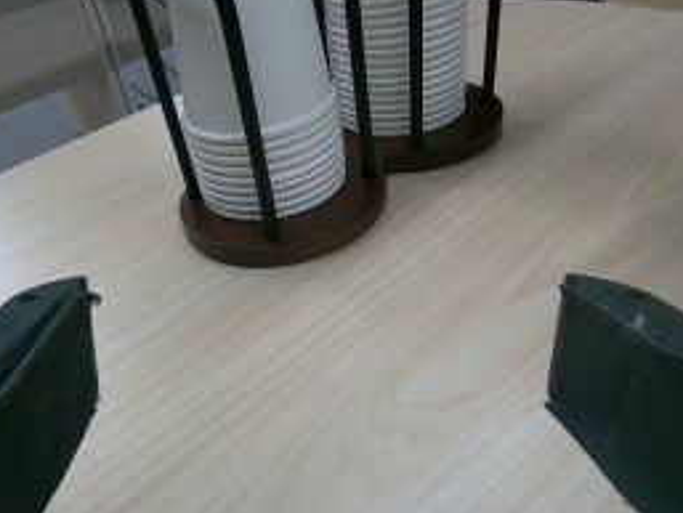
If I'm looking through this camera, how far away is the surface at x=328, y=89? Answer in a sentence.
The range from the camera to the surface at x=328, y=89 is 0.261 m.
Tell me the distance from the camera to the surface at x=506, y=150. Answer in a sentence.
From the viewpoint of this photo, the surface at x=506, y=150 is 0.326 m away.
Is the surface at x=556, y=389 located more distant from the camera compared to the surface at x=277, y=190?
no
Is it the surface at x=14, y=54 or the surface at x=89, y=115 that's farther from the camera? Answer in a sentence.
Comparing the surface at x=89, y=115 and the surface at x=14, y=54, the more distant object is the surface at x=89, y=115.
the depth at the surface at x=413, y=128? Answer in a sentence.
The depth of the surface at x=413, y=128 is 0.305 m.
